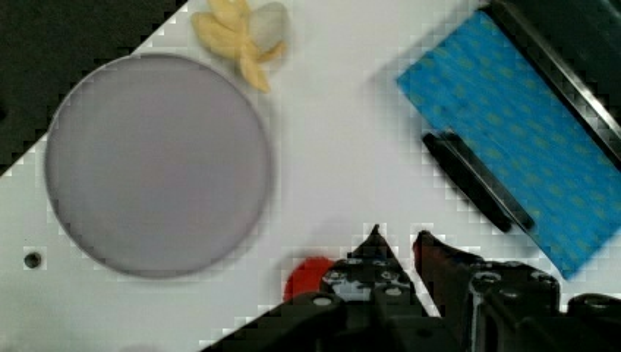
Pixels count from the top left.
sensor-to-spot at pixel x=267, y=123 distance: 504 millimeters.
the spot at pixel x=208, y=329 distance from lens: 519 millimeters.
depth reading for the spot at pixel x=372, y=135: 515 millimeters.
